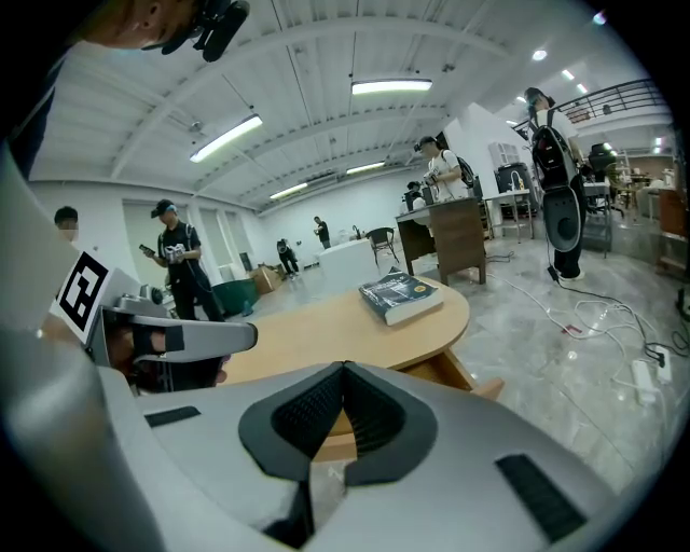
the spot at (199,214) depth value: 2.61 m
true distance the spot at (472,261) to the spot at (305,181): 4.57 m
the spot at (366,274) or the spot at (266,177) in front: the spot at (366,274)
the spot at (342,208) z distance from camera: 4.53 m
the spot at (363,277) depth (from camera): 2.29 m
